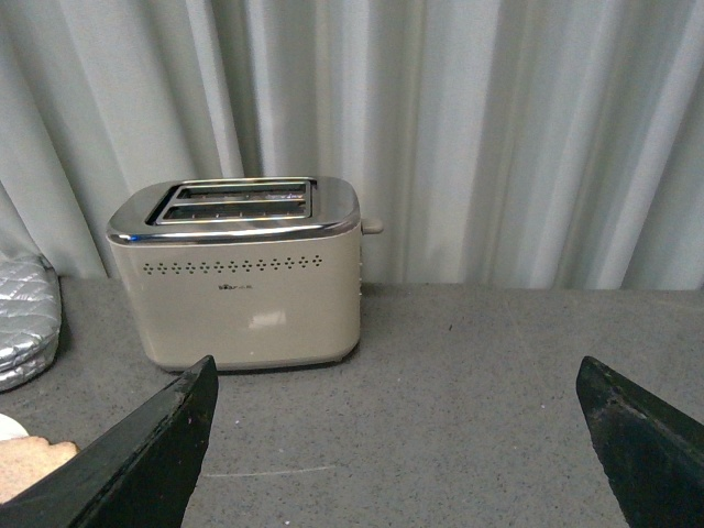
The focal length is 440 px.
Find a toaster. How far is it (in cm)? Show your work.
Position in the image: (238, 270)
Edges: (123, 278), (360, 269)
Span in the image = √((360 - 123)² + (278 - 269)²) = 237 px
True span ≈ 23.7 cm
Depth = focal length × true span / span in the image = 440 × 23.7 / 237 = 44.0 cm
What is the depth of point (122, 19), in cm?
49.2
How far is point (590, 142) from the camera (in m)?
0.553
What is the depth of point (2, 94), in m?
0.541
